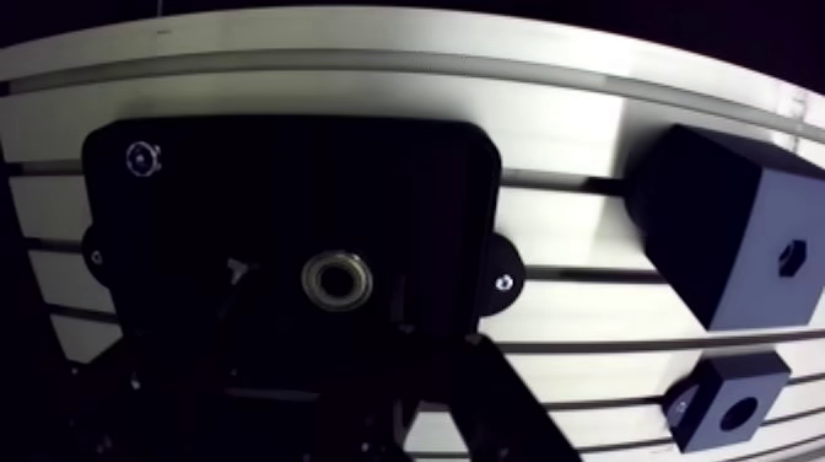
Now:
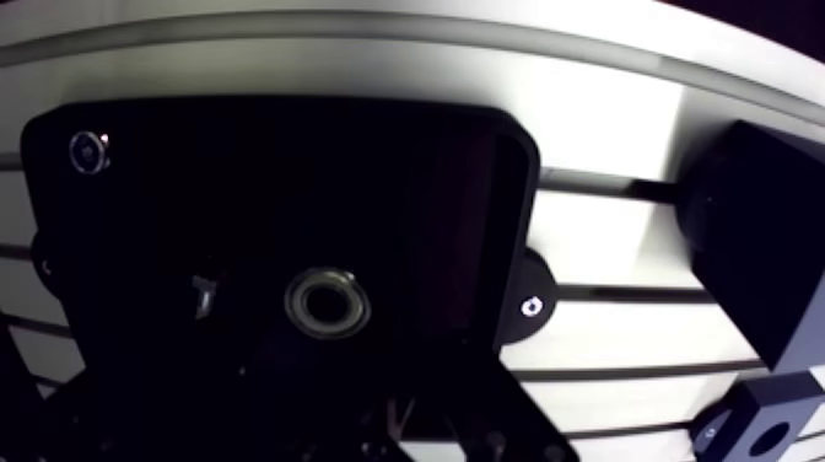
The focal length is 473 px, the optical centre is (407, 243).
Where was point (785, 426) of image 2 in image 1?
[753, 402]
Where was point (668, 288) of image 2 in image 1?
[625, 270]
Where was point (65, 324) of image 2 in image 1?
[111, 310]
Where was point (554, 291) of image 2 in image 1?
[523, 271]
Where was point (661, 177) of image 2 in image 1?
[609, 174]
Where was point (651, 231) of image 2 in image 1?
[604, 220]
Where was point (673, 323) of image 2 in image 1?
[633, 301]
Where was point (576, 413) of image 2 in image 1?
[553, 385]
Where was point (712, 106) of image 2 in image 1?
[652, 113]
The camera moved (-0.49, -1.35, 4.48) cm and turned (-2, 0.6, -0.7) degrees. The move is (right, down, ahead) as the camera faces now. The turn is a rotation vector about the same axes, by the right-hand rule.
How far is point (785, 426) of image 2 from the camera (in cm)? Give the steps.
Match in image 1: (753, 402)
Lens distortion: too large to triangulate
Estimated depth ≈ 22.5 cm
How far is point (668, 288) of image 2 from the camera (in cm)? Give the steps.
Match in image 1: (625, 270)
Lens distortion: too large to triangulate
Estimated depth ≈ 20.2 cm
